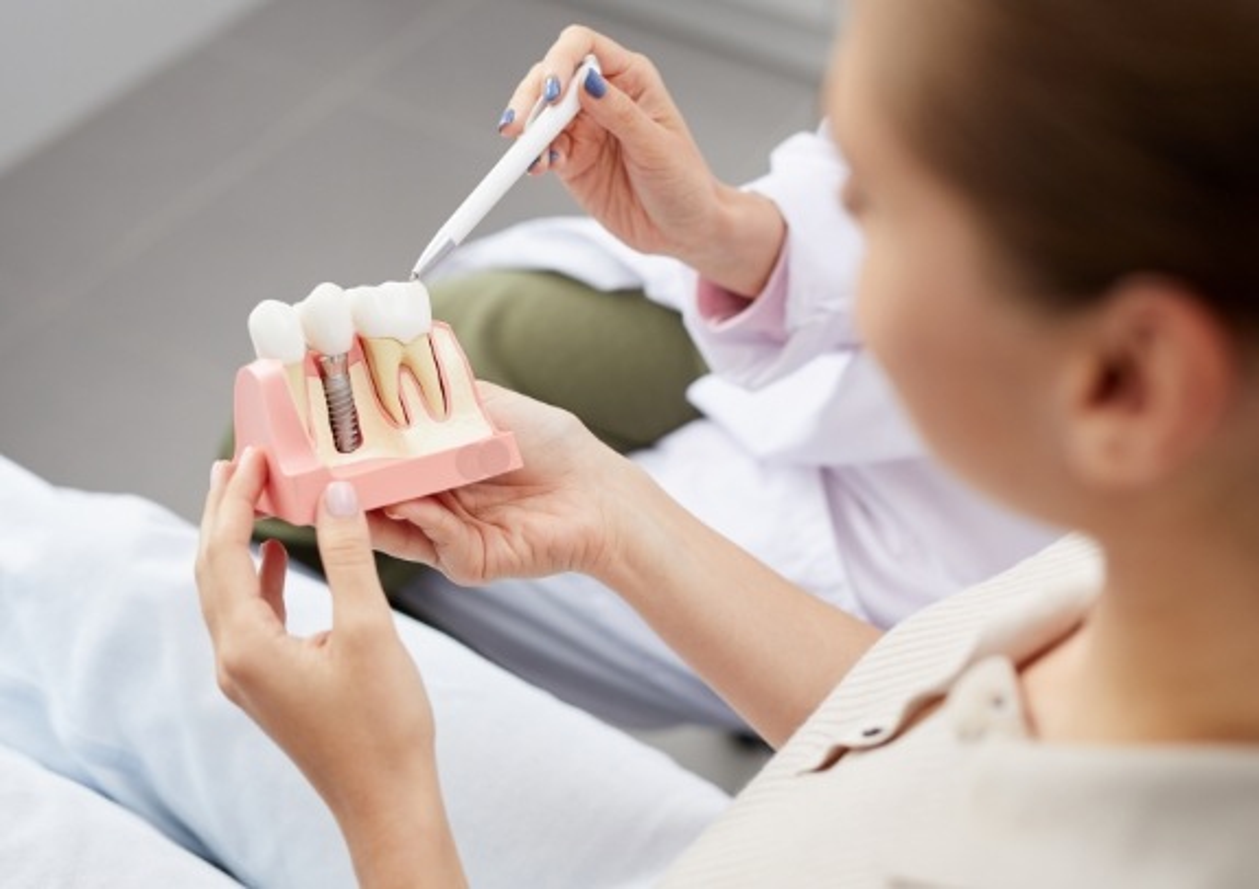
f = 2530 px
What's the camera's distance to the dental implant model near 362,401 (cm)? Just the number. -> 84.7
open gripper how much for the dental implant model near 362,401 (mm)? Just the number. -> 93
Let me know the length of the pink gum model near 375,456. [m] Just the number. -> 0.090
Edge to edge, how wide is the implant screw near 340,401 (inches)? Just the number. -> 0.3
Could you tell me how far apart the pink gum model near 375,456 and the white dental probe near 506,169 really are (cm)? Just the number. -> 11.6
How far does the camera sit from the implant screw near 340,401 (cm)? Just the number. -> 83.3
